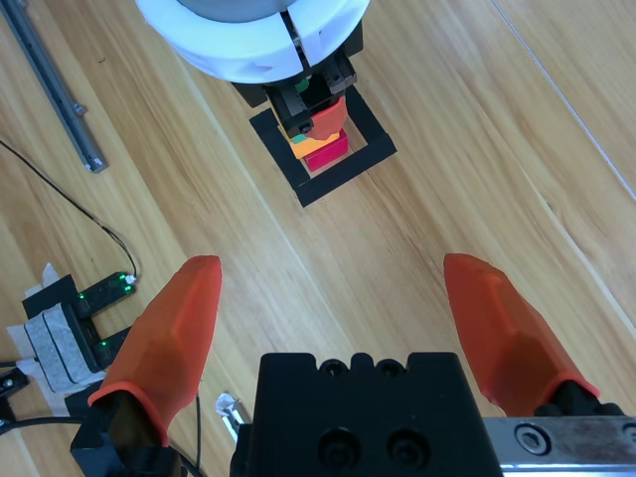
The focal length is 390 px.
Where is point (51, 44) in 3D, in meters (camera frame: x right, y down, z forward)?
(-0.275, -0.209, 0.397)

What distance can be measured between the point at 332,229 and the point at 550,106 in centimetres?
22.9

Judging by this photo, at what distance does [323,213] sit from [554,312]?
223 millimetres

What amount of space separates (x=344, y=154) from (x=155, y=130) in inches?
7.38

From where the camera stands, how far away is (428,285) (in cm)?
35.1

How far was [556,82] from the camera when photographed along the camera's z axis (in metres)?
0.356

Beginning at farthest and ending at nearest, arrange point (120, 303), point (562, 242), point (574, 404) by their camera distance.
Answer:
point (120, 303) > point (562, 242) > point (574, 404)

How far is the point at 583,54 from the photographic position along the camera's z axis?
1.167 ft

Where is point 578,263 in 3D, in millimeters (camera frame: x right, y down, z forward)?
(231, 15, 342)

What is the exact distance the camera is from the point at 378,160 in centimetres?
36.3

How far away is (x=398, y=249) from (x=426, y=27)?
215 mm

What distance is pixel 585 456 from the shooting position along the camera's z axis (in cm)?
7.1

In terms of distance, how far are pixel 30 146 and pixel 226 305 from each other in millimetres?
259

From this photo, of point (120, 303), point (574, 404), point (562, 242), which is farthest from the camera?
point (120, 303)

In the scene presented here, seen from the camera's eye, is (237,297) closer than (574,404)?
No

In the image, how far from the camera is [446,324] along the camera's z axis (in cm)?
34.7

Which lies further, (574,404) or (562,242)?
(562,242)

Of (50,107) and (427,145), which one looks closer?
(427,145)

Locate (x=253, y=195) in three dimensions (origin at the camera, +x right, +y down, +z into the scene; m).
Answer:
(-0.060, -0.049, 0.369)

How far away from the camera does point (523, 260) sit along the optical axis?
0.346 metres

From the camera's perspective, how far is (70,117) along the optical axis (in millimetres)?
374

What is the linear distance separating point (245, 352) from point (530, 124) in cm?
33.5

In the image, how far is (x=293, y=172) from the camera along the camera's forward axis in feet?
1.207
